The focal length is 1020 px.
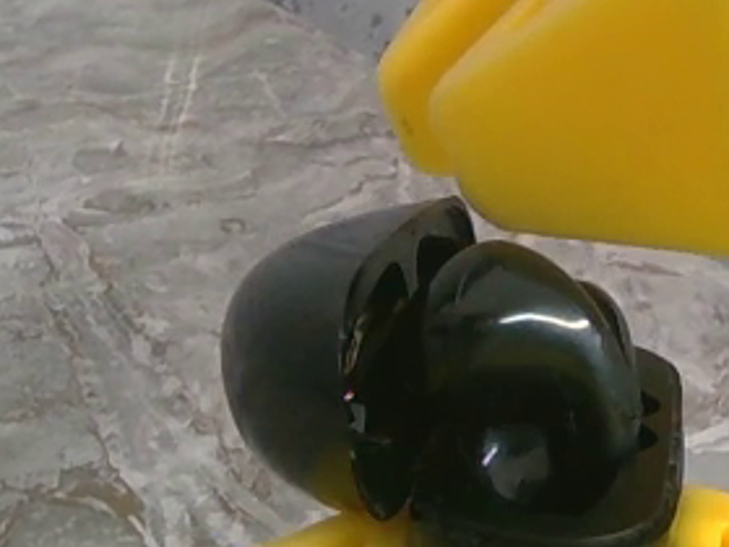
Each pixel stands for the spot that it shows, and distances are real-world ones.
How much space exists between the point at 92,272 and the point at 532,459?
0.415 meters

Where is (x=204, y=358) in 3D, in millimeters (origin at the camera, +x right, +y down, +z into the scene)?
(-65, 34, 441)

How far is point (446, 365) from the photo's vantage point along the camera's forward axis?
0.239 ft

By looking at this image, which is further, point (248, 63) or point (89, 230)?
point (248, 63)

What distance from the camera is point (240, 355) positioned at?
7.5 cm

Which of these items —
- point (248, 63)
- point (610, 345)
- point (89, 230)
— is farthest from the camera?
point (248, 63)

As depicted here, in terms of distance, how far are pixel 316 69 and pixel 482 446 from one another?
0.632 m

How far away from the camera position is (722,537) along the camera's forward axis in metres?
0.074

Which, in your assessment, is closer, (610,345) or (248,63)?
(610,345)

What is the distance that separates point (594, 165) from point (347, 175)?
506 millimetres

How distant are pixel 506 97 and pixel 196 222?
0.440 m

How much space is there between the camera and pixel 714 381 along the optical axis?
0.524 meters

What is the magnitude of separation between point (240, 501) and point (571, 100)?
0.327 m

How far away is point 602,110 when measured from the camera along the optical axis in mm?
80

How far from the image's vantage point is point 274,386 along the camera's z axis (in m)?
0.072

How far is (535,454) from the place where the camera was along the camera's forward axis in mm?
70

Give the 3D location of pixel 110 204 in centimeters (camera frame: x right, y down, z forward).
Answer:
(-12.0, -3.4, 50.8)

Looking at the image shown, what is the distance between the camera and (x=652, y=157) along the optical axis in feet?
0.265

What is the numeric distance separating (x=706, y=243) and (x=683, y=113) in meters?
0.013

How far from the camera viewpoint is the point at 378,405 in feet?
0.236

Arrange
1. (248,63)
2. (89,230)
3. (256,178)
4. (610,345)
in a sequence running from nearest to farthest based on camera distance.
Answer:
1. (610,345)
2. (89,230)
3. (256,178)
4. (248,63)

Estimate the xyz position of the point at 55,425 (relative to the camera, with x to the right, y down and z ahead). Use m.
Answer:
(-0.110, 0.054, 0.393)
